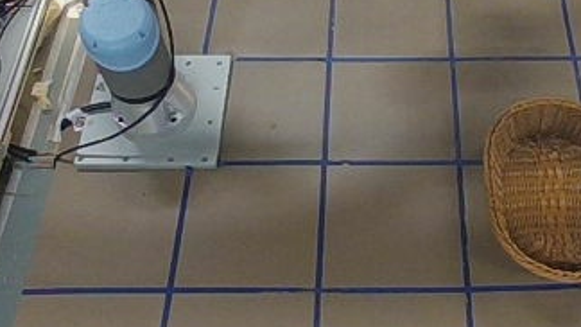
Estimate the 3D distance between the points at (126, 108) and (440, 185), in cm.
55.9
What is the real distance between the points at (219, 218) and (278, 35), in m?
0.425
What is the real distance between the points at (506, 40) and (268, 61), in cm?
47.5
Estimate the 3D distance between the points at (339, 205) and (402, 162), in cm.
14.0
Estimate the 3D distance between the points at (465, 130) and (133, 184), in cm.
60.0
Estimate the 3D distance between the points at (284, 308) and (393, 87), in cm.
47.6
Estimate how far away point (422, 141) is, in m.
1.210
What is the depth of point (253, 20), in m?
1.350
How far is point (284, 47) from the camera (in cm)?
131.8
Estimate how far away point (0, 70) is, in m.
2.137
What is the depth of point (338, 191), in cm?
115.4
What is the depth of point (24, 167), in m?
2.136
